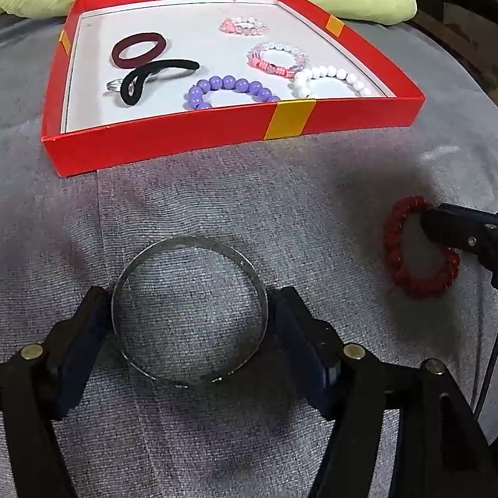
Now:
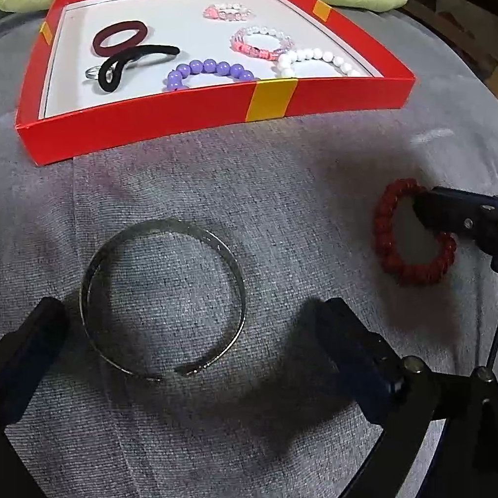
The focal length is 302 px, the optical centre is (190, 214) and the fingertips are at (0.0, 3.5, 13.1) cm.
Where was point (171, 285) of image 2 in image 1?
[197, 297]
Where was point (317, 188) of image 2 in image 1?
[332, 205]
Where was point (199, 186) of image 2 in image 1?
[221, 203]
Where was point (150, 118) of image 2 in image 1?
[173, 135]
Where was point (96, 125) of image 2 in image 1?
[120, 140]
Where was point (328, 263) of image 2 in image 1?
[342, 277]
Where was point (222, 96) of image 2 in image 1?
[243, 116]
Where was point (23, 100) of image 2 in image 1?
[46, 112]
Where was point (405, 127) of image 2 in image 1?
[414, 145]
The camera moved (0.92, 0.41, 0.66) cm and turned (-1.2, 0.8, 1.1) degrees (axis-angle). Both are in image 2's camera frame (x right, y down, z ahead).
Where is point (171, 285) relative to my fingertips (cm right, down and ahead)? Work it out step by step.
Match in image 1: (197, 297)
Lens distortion: small
Corrected for the turn = (197, 297) rotated by (1.2, -0.8, -1.1) degrees = (194, 290)
Disparity in x = 194 - 171 = 23 px
Pixels from centre = 194 - 190 = 4 px
Depth = (focal length * move right - pixels from centre * move ahead) / disparity = (302 * 0.92 - 4 * 0.66) / 23 = (277.84 - 2.64) / 23 = 275.2 / 23 = 12.0 cm
Right of the camera = (x - centre x) * depth / focal length = (171 - 190) * 12.0 / 302 = -0.8 cm
Down from the camera = (y - centre y) * depth / focal length = (285 - 214) * 12.0 / 302 = 2.8 cm
Offset = (right, down, depth) - fingertips = (-0.8, 2.8, 12.0) - (0.0, 3.5, 13.1) = (-0.8, -0.7, -1.1) cm
If I closed now, would that point be between the fingertips? yes
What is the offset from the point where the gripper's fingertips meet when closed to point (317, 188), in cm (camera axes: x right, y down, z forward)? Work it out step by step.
Match in image 1: (332, 205)
Lens distortion: too large to triangulate
Depth by eye: about 13.9 cm
Right of the camera: about 6.3 cm
Down from the camera: about -1.3 cm
Offset = (right, down, depth) - fingertips = (6.3, -1.3, 13.9) - (0.0, 3.5, 13.1) = (6.3, -4.8, 0.8) cm
If I closed now, would that point be between the fingertips? no
